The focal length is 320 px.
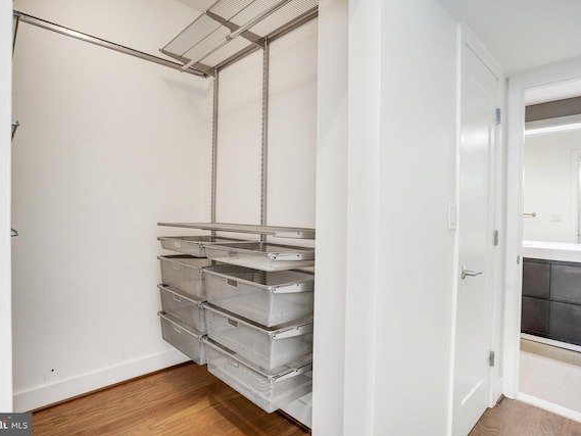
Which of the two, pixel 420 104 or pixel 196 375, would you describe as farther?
pixel 196 375

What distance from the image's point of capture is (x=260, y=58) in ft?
7.02

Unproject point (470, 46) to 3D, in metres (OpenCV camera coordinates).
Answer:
(0.90, -0.86, 1.62)

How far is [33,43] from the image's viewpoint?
182 centimetres

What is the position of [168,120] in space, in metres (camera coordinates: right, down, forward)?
(-0.90, -0.72, 2.38)

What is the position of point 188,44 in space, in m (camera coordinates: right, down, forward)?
(-0.66, -1.12, 2.08)

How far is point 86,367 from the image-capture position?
6.65 ft

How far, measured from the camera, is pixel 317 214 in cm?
130

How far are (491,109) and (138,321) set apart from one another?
2.66 m

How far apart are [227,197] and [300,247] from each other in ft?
2.58

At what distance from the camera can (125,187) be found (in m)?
2.18

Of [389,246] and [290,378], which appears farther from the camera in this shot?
[290,378]

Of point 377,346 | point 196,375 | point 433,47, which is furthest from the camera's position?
point 196,375

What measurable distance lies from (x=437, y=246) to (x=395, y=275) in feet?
1.22

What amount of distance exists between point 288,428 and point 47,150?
209 cm

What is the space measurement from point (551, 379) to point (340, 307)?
217cm

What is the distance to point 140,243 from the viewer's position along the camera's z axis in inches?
89.1

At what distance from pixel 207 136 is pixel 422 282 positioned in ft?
6.40

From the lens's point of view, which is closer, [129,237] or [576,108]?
[129,237]

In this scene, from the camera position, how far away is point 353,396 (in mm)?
1095

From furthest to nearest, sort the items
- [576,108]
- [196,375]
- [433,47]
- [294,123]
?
[576,108] > [196,375] > [294,123] > [433,47]

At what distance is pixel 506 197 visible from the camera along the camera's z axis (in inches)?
84.5

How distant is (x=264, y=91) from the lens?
81.5 inches
